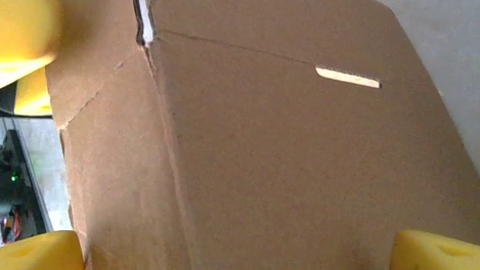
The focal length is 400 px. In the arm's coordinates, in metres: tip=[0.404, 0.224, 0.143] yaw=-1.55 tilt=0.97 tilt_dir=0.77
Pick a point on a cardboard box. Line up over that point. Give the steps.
Cardboard box: pixel (253, 151)
Where the gripper would land: (237, 251)
Error right in the image: about 0.006 m
Error up in the image: about 0.023 m
Image right, in the arm's axes = (cos(yaw), sin(yaw)) = (cos(-1.55), sin(-1.55)) = (0.021, -1.000)
Image up, in the arm's axes = (-sin(yaw), cos(yaw)) = (1.000, 0.021)
Move = error right * image right + error up * image up = 0.006 * (0.021, -1.000) + 0.023 * (1.000, 0.021) = (0.023, -0.006) m
Target = tip + move = (0.404, 0.224) + (0.023, -0.006) = (0.427, 0.218) m
Distance to move = sqrt(0.023^2 + (-0.006)^2) = 0.024 m
Already lined up (within 0.02 m)? 0.024 >= 0.02, so no
